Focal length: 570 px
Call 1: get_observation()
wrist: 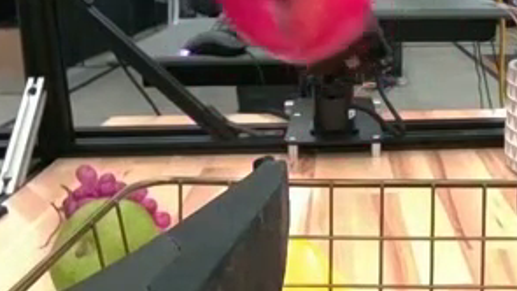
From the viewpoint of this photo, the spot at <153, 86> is 77.6 centimeters away.
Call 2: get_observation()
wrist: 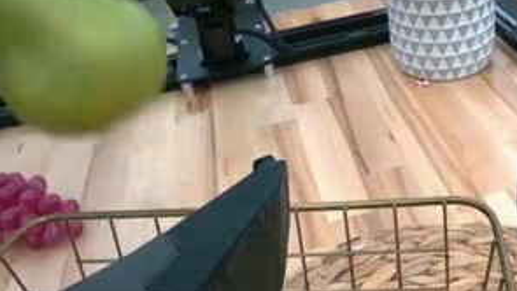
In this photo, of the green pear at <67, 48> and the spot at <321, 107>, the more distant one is the spot at <321, 107>.
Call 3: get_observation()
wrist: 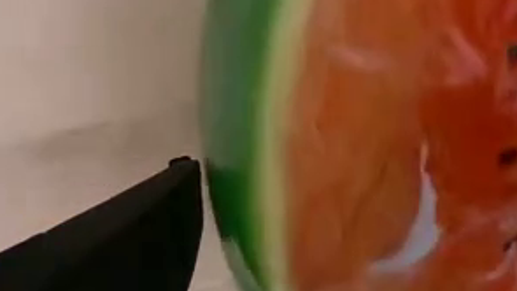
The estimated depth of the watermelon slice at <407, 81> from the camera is 7.3 centimeters.
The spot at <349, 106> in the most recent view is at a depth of 7.1 centimeters.
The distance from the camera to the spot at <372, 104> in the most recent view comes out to 7.2 centimeters.
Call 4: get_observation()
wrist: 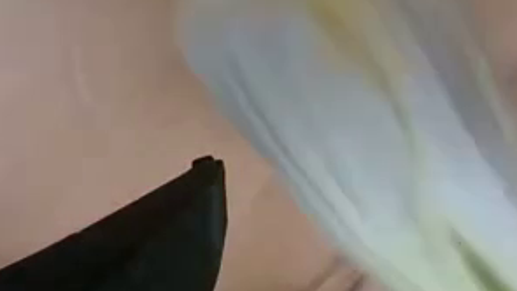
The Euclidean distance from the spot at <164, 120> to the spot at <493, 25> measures 8.7 centimeters.
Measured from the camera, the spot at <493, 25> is 13.6 centimeters away.
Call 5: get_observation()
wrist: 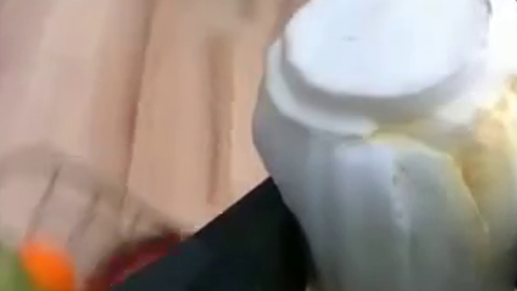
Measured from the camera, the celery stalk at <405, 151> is 7.1 centimeters away.
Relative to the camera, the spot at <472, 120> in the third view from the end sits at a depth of 8.0 centimeters.
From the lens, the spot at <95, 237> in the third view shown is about 7.7 centimeters away.
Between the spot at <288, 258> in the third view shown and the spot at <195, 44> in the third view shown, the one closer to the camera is the spot at <288, 258> in the third view shown.
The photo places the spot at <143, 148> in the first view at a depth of 76.7 centimeters.
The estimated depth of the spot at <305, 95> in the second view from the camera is 69.2 centimeters.
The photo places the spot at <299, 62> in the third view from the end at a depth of 6.8 centimeters.
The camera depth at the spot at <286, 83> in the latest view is 8.4 centimeters.
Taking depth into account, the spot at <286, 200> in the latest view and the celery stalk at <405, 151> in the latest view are 2.1 centimeters apart.
